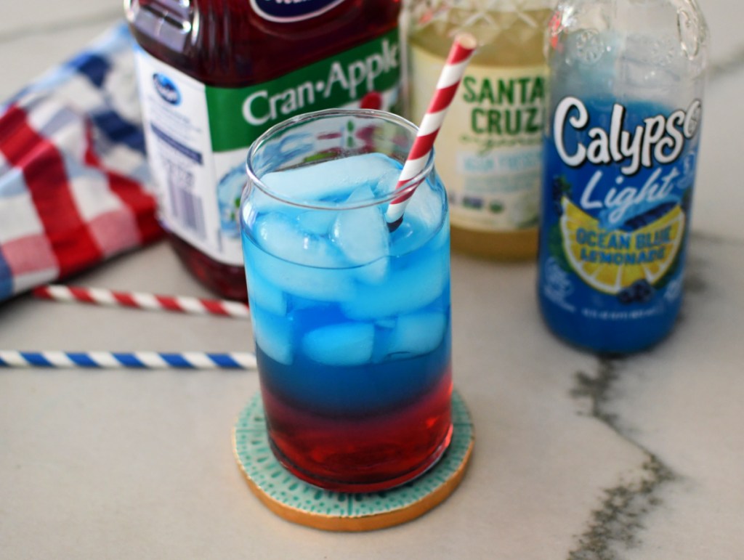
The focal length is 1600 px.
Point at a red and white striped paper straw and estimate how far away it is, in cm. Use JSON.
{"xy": [142, 301], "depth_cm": 77.6}
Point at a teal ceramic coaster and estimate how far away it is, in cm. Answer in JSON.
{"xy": [344, 502], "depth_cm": 65.1}
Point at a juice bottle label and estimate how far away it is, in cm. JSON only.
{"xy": [234, 121], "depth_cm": 71.3}
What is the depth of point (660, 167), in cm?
68.0
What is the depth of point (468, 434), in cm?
68.1
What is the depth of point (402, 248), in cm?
61.0
